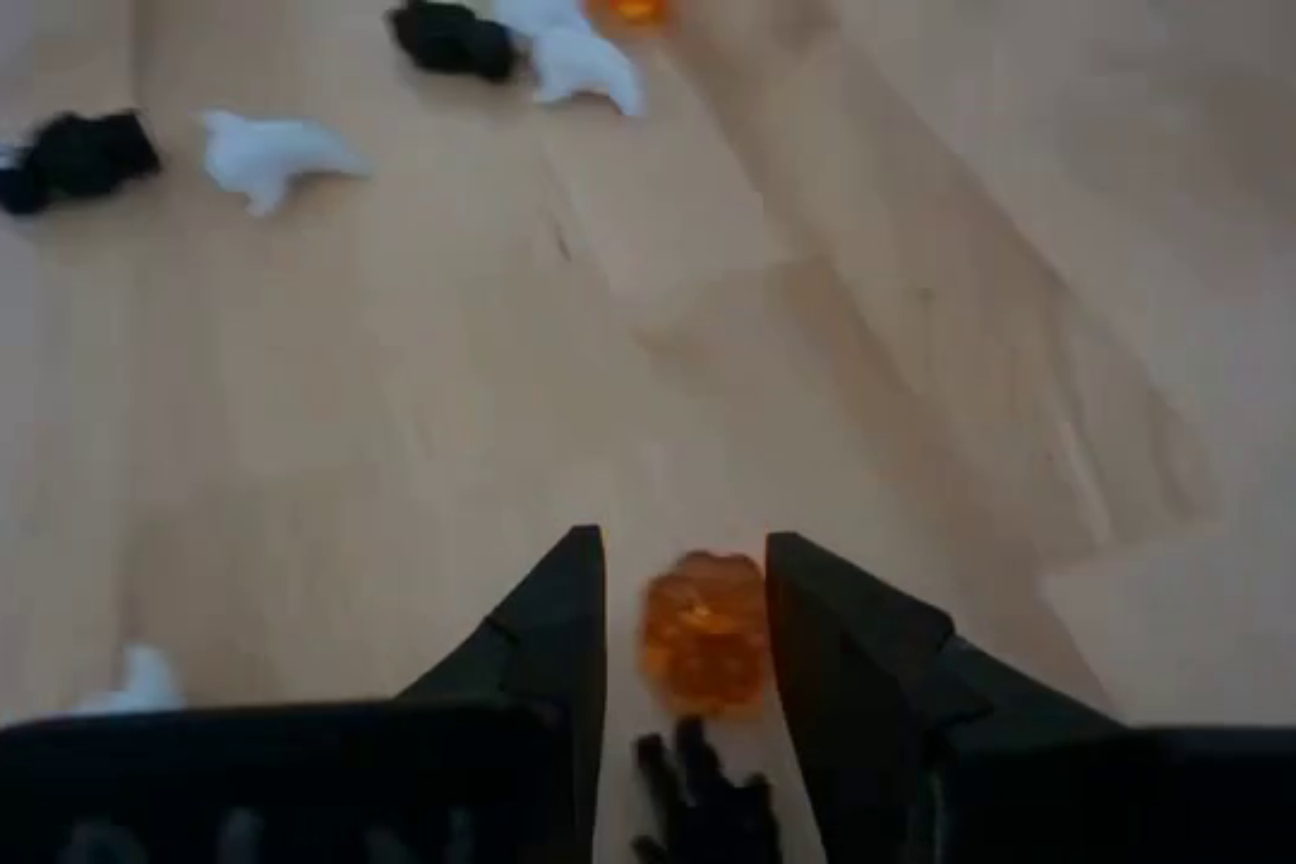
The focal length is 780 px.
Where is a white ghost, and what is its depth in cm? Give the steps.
Pixel: (260, 152)
Opposite edges: (277, 208), (288, 122)
Apparent size = √((288 − 277)² + (208 − 122)²) = 87 px
Real size ≈ 1.9 cm
Depth = focal length × real size / apparent size = 780 × 1.9 / 87 = 17.0 cm
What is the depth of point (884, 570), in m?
0.13
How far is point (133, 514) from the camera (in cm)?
13.1
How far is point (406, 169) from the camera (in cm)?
18.0
